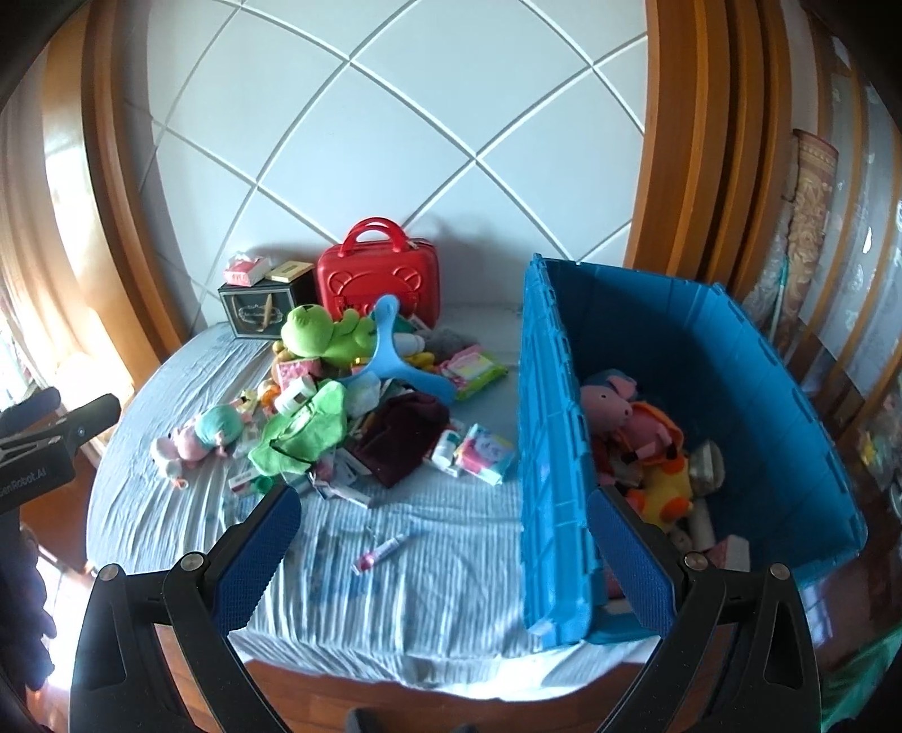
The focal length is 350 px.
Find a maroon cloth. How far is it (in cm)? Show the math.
Position in the image: (411, 421)
Opposite edges: (373, 474), (427, 394)
Apparent size = sqrt((427 - 373)^2 + (474 - 394)^2) = 97 px
Real size: about 16.4 cm
Distance from the camera = focal length * real size / apparent size = 350 * 16.4 / 97 = 59.2 cm
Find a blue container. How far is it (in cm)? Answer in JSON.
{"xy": [677, 337], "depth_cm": 62.2}
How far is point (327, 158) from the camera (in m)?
0.71
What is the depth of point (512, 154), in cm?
72.9
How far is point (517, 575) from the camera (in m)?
0.44
